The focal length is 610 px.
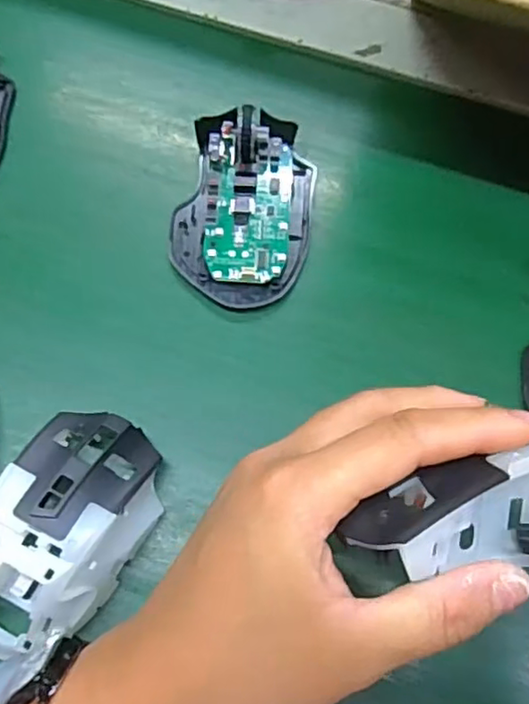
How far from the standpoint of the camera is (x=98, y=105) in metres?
0.382

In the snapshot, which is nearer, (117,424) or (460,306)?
(117,424)

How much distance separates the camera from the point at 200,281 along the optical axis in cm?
33.3

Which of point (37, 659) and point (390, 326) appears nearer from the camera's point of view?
point (37, 659)

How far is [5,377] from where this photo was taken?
0.309 meters

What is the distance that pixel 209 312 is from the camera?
329 millimetres

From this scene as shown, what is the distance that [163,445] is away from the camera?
29.5 cm

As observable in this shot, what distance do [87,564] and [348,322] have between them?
175 millimetres

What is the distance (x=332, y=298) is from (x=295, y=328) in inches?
1.04

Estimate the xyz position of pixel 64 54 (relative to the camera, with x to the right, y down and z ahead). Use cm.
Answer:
(-12.0, -17.5, 39.4)

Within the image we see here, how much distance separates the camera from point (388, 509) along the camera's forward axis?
173mm

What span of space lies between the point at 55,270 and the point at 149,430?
10.9 cm

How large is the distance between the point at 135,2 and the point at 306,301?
0.234 metres

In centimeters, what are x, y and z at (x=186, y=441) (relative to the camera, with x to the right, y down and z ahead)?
(-3.8, 4.5, 29.7)

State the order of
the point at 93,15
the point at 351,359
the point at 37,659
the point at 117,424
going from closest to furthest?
the point at 37,659 < the point at 117,424 < the point at 351,359 < the point at 93,15

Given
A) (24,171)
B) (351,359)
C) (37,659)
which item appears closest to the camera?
(37,659)

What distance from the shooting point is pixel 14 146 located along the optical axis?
1.201ft

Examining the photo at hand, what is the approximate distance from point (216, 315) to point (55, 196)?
0.118 m

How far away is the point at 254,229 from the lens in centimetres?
34.1

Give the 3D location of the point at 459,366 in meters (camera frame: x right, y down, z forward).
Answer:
(0.099, 0.009, 0.317)

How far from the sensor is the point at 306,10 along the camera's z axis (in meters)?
0.418

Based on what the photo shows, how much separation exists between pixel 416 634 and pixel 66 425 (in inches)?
7.35

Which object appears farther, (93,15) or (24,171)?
(93,15)
